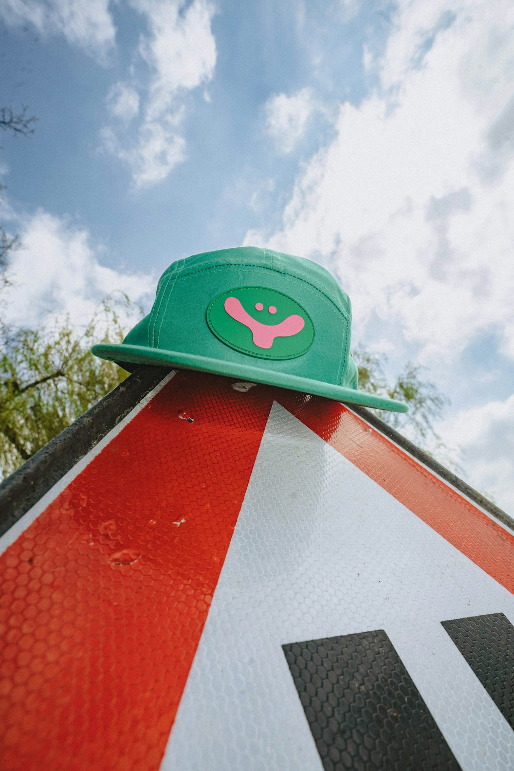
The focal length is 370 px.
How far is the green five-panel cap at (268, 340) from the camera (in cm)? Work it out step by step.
Edge pixels: (92, 351), (396, 401)
Real size: about 21.7 cm
Size in the image = sqrt((396 - 92)^2 + (401 - 351)^2) = 308 px
Depth = focal length * real size / size in the image = 370 * 21.7 / 308 = 26.1 cm
